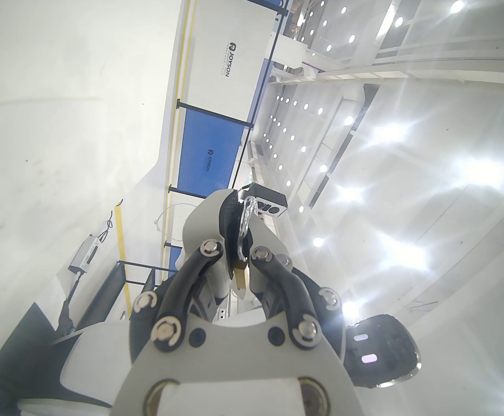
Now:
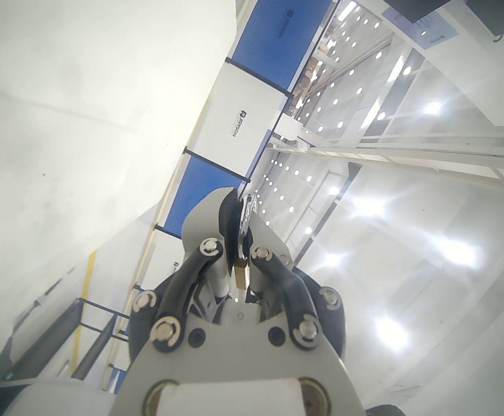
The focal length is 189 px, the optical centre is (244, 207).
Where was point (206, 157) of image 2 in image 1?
[202, 107]
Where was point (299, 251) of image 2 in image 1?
[315, 191]
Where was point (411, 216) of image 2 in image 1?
[434, 138]
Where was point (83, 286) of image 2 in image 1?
[120, 251]
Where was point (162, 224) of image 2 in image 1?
[175, 185]
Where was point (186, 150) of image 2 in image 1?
[179, 104]
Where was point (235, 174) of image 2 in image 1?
[237, 121]
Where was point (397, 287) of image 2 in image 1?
[416, 214]
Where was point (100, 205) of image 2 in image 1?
[91, 177]
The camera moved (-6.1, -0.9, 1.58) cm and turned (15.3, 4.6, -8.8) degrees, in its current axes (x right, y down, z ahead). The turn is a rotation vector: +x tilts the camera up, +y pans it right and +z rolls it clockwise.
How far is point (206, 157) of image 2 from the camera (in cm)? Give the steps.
In image 1: (202, 107)
Lens distortion: small
Corrected for the turn = (202, 107) rotated by (-15.3, -4.6, 8.8) degrees = (202, 158)
Parallax in x = 202 - 206 = -4 px, too small to triangulate
Depth by eye ≈ 296.2 cm
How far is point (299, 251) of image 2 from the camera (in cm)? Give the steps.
In image 1: (315, 191)
Lens distortion: small
Corrected for the turn = (315, 191) rotated by (-15.3, -4.6, 8.8) degrees = (297, 251)
Parallax in x = 297 - 299 = -2 px, too small to triangulate
Depth by eye ≈ 678.0 cm
